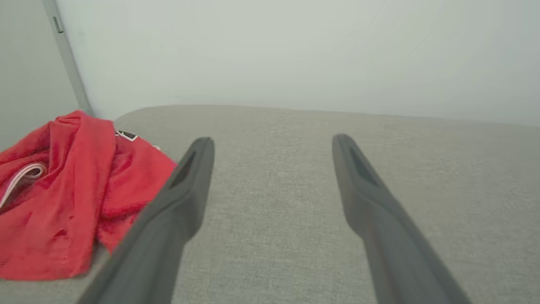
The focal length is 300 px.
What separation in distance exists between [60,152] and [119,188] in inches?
2.79

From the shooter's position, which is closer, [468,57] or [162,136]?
[162,136]

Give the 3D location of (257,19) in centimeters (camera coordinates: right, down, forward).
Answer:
(-2.7, -27.7, 60.4)

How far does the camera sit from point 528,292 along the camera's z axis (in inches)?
8.37

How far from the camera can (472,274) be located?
227 millimetres

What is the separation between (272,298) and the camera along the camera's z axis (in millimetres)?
225

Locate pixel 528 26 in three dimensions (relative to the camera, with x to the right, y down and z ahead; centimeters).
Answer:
(49.3, -23.7, 51.0)

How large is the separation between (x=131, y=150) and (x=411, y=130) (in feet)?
1.195

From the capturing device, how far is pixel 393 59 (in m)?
0.593

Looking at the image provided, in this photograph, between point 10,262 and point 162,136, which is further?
point 162,136

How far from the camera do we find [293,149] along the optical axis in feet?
1.251

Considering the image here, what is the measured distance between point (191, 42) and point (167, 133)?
31.5 centimetres

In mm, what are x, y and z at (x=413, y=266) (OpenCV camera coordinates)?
(29, 24, 62)

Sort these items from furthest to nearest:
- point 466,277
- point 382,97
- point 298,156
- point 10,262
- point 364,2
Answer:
1. point 382,97
2. point 364,2
3. point 298,156
4. point 10,262
5. point 466,277

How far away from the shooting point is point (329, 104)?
674mm

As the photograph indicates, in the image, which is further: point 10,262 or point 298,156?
point 298,156

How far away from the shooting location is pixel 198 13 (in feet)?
2.038

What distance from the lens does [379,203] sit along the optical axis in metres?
0.075

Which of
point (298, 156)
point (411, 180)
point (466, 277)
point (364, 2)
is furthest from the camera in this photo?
point (364, 2)

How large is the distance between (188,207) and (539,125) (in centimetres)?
80.7

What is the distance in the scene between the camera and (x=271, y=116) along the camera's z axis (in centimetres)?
47.6

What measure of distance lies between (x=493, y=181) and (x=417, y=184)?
8.6 centimetres

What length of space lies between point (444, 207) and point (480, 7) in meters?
0.457
